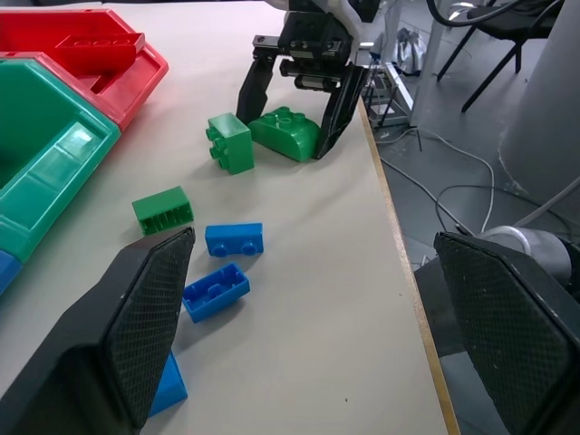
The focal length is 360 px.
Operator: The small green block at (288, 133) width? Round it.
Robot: Something like 3 centimeters.
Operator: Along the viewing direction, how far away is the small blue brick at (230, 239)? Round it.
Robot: That's 20 centimeters.
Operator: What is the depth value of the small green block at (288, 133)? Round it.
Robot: Maybe 27 centimeters.
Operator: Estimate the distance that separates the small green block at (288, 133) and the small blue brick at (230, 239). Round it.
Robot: 10 centimeters or so.
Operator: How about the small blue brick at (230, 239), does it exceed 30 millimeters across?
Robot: No.
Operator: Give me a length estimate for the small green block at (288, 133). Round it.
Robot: About 5 centimeters, I think.
